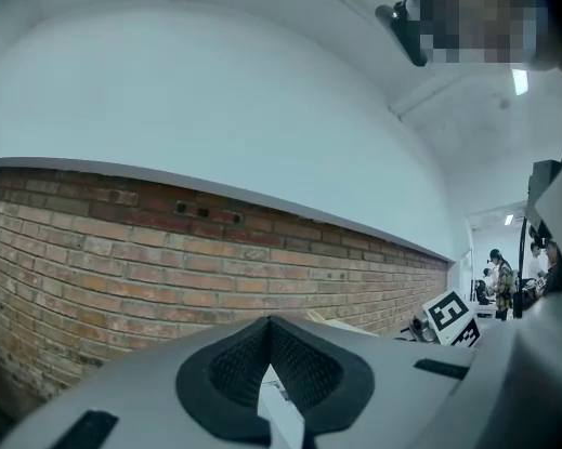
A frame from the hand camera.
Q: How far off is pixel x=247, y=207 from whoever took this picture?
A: around 609 mm
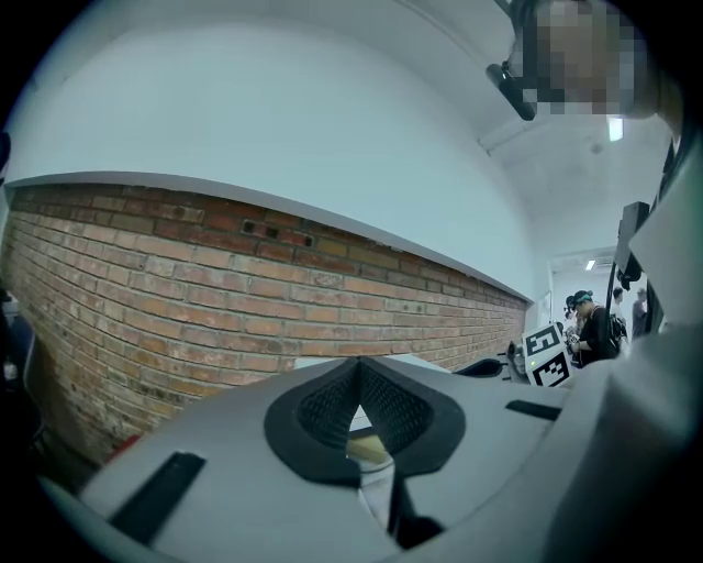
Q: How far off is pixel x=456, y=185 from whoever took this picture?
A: around 761 mm
